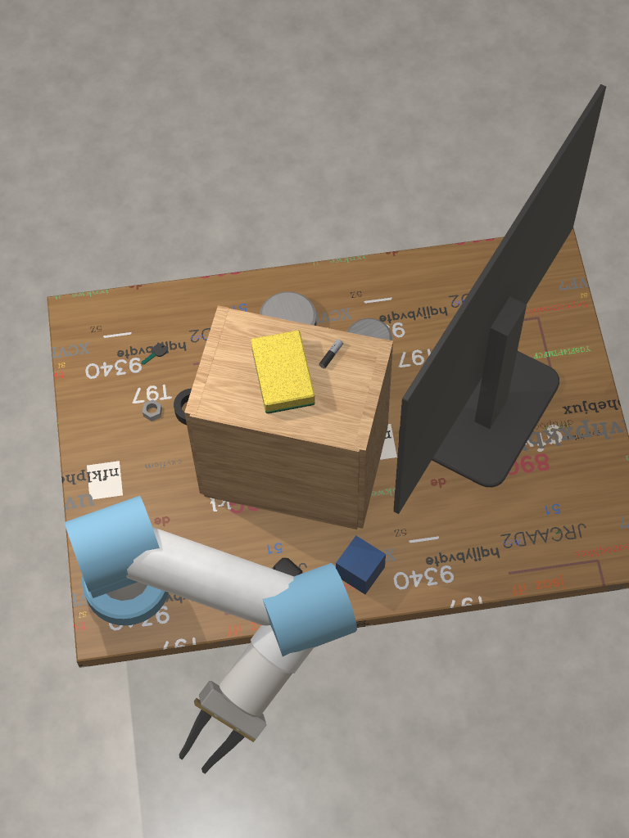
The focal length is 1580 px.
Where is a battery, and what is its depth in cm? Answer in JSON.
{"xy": [331, 353], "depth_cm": 206.5}
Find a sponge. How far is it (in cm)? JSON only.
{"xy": [282, 371], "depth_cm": 203.5}
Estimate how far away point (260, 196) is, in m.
3.227
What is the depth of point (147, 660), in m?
2.783
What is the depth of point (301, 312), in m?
2.359
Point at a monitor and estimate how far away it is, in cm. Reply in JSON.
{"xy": [495, 342], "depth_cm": 208.4}
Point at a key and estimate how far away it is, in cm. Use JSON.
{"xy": [156, 352], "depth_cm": 236.7}
